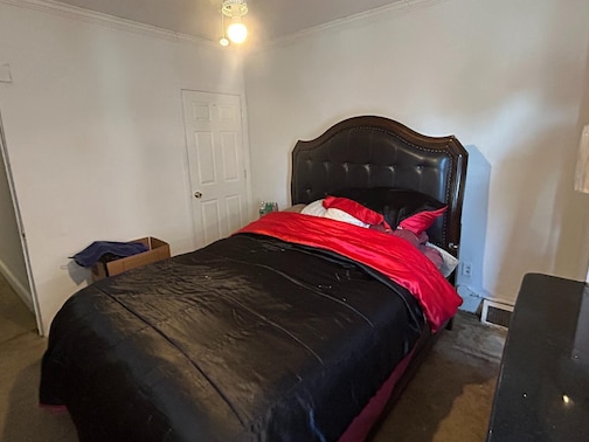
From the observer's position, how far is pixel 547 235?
2.32m

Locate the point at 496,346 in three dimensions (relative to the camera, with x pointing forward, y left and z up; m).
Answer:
(2.32, -1.37, -0.85)

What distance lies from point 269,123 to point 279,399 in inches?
120

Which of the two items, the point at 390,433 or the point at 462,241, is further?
the point at 462,241

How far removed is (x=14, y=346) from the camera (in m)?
2.45

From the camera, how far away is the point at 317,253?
214cm

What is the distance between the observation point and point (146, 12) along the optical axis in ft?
8.23

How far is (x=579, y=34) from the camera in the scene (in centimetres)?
198

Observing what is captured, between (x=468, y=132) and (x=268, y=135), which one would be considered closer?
(x=468, y=132)

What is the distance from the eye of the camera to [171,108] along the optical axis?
312 cm

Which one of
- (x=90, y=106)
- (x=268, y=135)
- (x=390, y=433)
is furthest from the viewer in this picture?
(x=268, y=135)

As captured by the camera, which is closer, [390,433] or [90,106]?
[390,433]

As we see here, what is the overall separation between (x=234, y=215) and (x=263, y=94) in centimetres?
146

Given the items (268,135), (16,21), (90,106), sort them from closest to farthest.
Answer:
1. (16,21)
2. (90,106)
3. (268,135)

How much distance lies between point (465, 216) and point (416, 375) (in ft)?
4.14

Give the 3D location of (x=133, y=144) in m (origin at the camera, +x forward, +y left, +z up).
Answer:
(2.92, 1.49, 0.71)

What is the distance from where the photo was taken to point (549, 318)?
4.11 ft

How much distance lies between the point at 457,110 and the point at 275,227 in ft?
5.43

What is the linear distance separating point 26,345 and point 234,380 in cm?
229

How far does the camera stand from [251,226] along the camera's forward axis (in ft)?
8.78

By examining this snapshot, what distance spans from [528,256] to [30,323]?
13.0 ft

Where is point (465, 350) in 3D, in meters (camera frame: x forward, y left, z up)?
(2.29, -1.15, -0.86)

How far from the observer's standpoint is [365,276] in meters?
1.87
